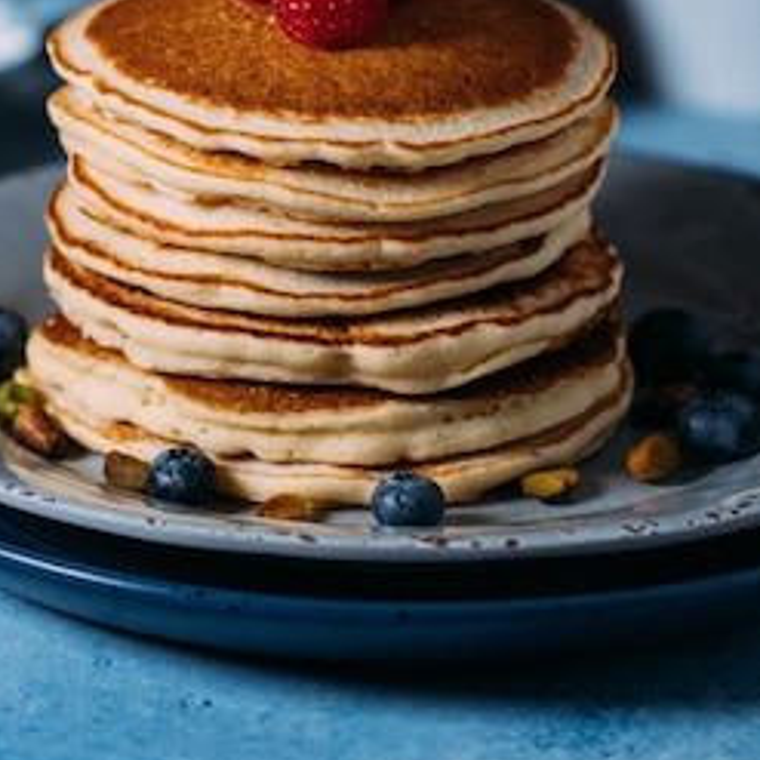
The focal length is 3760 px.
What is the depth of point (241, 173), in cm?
65.5
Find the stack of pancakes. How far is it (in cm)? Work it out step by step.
Location: (336, 241)
Opposite edges: (53, 216), (620, 266)
Span in the image = √((620 − 53)² + (266 − 216)²) = 569 px
Real span ≈ 10.0 cm
Depth = focal length × real span ÷ span in the image = 3760 × 10.0 ÷ 569 = 66.1 cm
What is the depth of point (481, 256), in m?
0.671
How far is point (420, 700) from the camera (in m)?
0.625
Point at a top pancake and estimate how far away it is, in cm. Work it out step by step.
Location: (340, 93)
Opposite edges: (50, 56), (610, 81)
Span in the image = √((610 − 50)² + (81 − 56)²) = 561 px
Real span ≈ 10.1 cm
Depth = focal length × real span ÷ span in the image = 3760 × 10.1 ÷ 561 = 67.7 cm
